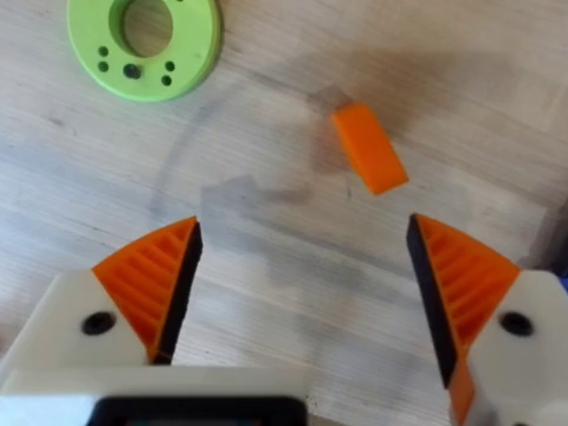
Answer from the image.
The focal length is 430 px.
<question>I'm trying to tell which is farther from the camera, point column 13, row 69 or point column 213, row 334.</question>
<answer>point column 213, row 334</answer>
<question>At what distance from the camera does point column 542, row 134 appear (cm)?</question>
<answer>29.4</answer>
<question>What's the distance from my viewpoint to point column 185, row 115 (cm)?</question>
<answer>29.0</answer>
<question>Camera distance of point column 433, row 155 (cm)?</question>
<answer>29.9</answer>
